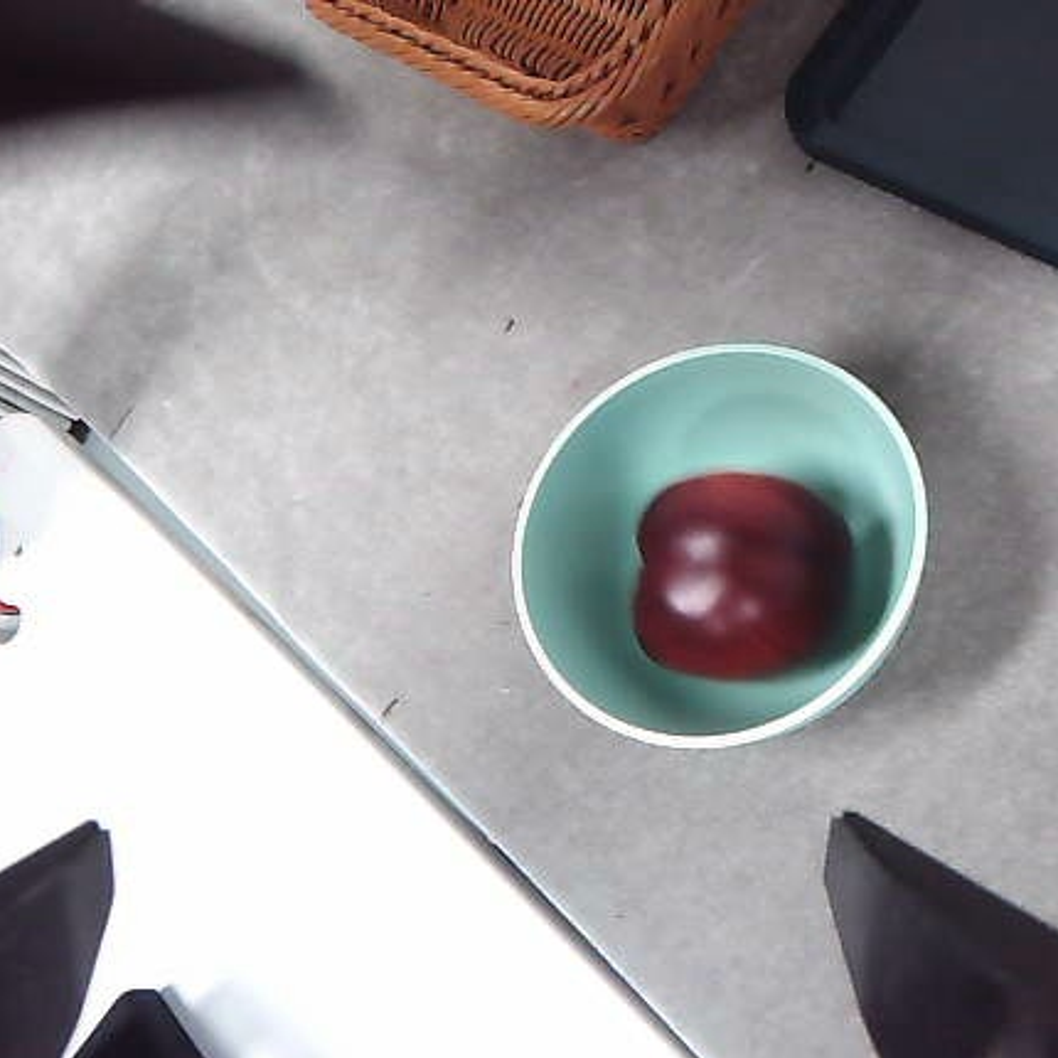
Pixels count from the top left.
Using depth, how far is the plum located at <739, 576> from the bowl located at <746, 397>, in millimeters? Estimated: 67 mm.
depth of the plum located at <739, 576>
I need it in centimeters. Estimated at 30.8 cm.
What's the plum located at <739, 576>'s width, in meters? 0.058 m or so.
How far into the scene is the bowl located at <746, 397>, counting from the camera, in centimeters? It's 34.4 cm away.
